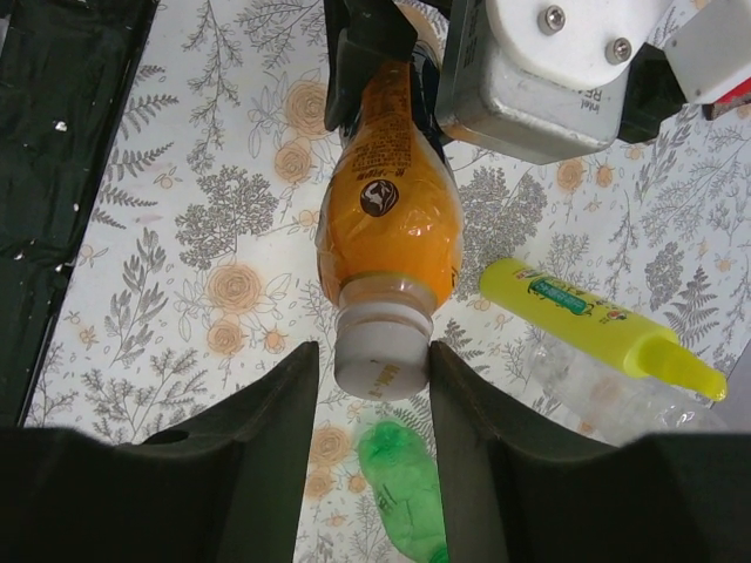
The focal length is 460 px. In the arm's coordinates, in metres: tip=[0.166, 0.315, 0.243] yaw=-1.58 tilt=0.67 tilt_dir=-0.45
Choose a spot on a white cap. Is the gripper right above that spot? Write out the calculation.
White cap: at (379, 352)
Where the gripper would land: (371, 345)
Gap right in the picture ≈ -0.004 m
Gap up in the picture ≈ 0.006 m
Picture right, in the arm's axes = (cos(yaw), sin(yaw)) = (cos(-1.58), sin(-1.58)) = (-0.009, -1.000)
Picture up, in the arm's axes = (-sin(yaw), cos(yaw)) = (1.000, -0.009)
Move = gap right × picture right + gap up × picture up = -0.004 × (-0.009, -1.000) + 0.006 × (1.000, -0.009) = (0.006, 0.004) m
Target = tip + move = (0.166, 0.315) + (0.006, 0.004) = (0.172, 0.319) m
Distance to move = √(0.006² + 0.004²) = 0.007 m
Lined up (within 0.02 m)? 0.007 < 0.02, so yes
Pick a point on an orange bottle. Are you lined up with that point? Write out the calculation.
Orange bottle: at (387, 223)
Where the gripper would land: (371, 345)
Gap right in the picture ≈ 0.008 m
Gap up in the picture ≈ 0.039 m
Picture right, in the arm's axes = (cos(yaw), sin(yaw)) = (cos(-1.58), sin(-1.58)) = (-0.009, -1.000)
Picture up, in the arm's axes = (-sin(yaw), cos(yaw)) = (1.000, -0.009)
Move = gap right × picture right + gap up × picture up = 0.008 × (-0.009, -1.000) + 0.039 × (1.000, -0.009) = (0.039, -0.008) m
Target = tip + move = (0.166, 0.315) + (0.039, -0.008) = (0.205, 0.307) m
Distance to move = √(0.039² + (-0.008)²) = 0.040 m
Lined up (within 0.02 m)? 0.040 ≥ 0.02, so no
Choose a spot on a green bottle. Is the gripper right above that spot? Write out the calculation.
Green bottle: at (405, 497)
Where the gripper would land: (371, 345)
Gap right in the picture ≈ 0.068 m
Gap up in the picture ≈ -0.188 m
Picture right, in the arm's axes = (cos(yaw), sin(yaw)) = (cos(-1.58), sin(-1.58)) = (-0.009, -1.000)
Picture up, in the arm's axes = (-sin(yaw), cos(yaw)) = (1.000, -0.009)
Move = gap right × picture right + gap up × picture up = 0.068 × (-0.009, -1.000) + (-0.188) × (1.000, -0.009) = (-0.189, -0.066) m
Target = tip + move = (0.166, 0.315) + (-0.189, -0.066) = (-0.023, 0.249) m
Distance to move = √((-0.189)² + (-0.066)²) = 0.200 m
Lined up (within 0.02 m)? 0.200 ≥ 0.02, so no
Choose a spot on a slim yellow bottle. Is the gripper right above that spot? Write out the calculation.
Slim yellow bottle: at (587, 318)
Where the gripper would land: (371, 345)
Gap right in the picture ≈ 0.179 m
Gap up in the picture ≈ -0.044 m, ignoring height (the point only appears above the landing spot because of the viewpoint)
Picture right, in the arm's axes = (cos(yaw), sin(yaw)) = (cos(-1.58), sin(-1.58)) = (-0.009, -1.000)
Picture up, in the arm's axes = (-sin(yaw), cos(yaw)) = (1.000, -0.009)
Move = gap right × picture right + gap up × picture up = 0.179 × (-0.009, -1.000) + (-0.044) × (1.000, -0.009) = (-0.046, -0.179) m
Target = tip + move = (0.166, 0.315) + (-0.046, -0.179) = (0.120, 0.136) m
Distance to move = √((-0.046)² + (-0.179)²) = 0.185 m
Lined up (within 0.02 m)? 0.185 ≥ 0.02, so no
